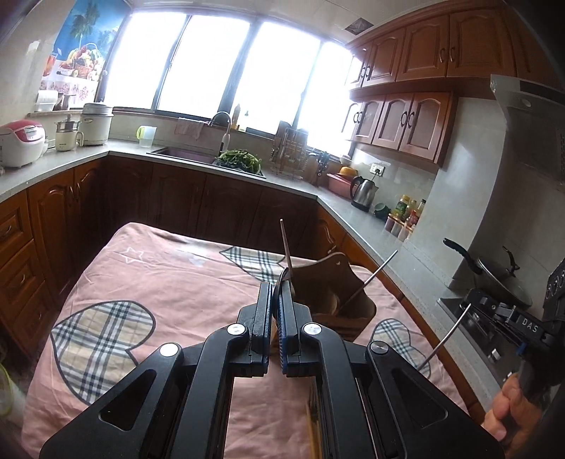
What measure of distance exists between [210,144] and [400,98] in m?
1.442

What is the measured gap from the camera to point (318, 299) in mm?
315

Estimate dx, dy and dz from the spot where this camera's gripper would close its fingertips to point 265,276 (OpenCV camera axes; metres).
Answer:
(-0.016, 0.074, 0.390)

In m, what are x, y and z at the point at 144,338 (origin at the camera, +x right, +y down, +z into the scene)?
(-0.194, 0.163, 0.262)

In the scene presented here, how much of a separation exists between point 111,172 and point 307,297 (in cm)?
141.8

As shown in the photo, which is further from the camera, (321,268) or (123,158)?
(123,158)

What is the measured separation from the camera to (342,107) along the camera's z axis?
1761 mm

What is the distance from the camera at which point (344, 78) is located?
5.018 feet

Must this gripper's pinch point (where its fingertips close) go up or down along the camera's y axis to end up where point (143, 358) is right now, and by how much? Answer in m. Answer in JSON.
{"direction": "down", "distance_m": 0.144}

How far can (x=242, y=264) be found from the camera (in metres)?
0.536

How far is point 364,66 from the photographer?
1.224 meters

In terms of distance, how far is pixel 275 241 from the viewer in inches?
58.52

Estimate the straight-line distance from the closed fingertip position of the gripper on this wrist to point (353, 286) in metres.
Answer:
0.257

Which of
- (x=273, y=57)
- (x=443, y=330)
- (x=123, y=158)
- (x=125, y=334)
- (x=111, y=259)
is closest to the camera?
(x=125, y=334)

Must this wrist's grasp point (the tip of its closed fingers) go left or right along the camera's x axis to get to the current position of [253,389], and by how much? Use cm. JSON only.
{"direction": "left", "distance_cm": 2.6}

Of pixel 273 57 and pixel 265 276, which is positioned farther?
pixel 273 57

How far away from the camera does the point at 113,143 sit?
48.49 inches

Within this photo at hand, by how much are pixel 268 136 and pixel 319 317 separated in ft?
5.863

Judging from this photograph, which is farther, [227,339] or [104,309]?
[104,309]

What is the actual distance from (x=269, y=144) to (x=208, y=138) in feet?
1.652

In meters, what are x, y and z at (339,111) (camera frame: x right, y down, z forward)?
(0.652, -1.152, 1.797)

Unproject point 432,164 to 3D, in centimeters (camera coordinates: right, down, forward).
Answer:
(80.9, -34.2, 84.4)

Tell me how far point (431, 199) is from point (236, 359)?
112.2 cm

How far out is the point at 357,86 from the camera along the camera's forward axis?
1.323 metres

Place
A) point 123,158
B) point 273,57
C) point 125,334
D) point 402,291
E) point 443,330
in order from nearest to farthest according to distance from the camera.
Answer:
point 125,334, point 443,330, point 402,291, point 123,158, point 273,57

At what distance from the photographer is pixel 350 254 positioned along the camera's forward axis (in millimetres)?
938

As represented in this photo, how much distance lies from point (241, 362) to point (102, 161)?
1467 mm
